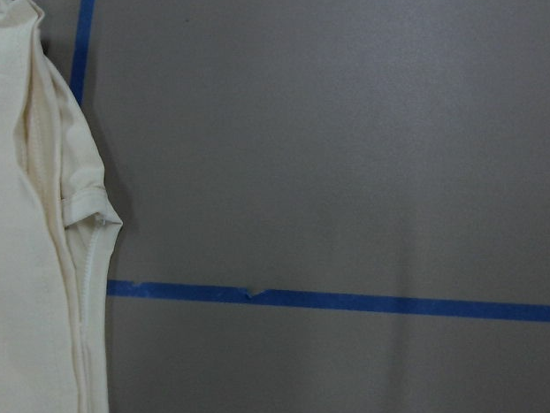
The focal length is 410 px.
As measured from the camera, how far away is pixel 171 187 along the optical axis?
273mm

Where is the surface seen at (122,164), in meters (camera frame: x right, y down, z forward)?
(-0.104, -0.029, 0.278)

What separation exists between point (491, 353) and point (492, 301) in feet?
0.10

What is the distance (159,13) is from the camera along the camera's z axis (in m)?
0.29

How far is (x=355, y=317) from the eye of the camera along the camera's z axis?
25.5cm

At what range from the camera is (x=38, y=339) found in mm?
257

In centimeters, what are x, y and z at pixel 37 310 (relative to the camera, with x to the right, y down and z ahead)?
(-15.1, 6.6, 26.0)

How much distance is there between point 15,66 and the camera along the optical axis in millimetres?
272

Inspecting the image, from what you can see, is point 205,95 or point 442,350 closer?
point 442,350

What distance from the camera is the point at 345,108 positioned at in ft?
0.89

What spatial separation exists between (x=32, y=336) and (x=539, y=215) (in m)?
0.33

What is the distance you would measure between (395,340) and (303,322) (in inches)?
2.25

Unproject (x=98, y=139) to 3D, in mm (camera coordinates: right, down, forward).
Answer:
(-122, -46, 282)

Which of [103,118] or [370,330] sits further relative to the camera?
[103,118]

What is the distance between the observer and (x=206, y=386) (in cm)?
25.4

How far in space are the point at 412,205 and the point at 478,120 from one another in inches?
2.83

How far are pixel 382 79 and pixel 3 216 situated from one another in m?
0.27

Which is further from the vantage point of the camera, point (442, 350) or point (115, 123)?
point (115, 123)

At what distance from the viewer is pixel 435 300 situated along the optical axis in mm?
253

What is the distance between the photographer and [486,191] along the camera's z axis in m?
0.26

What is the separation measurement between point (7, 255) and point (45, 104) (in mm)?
103
